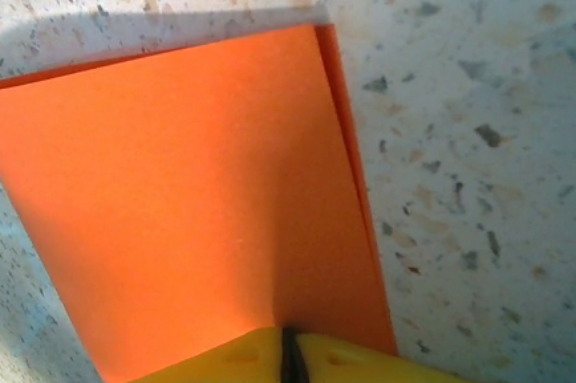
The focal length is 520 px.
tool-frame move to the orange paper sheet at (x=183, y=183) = left 19 mm / up 31 mm / forward 7 mm
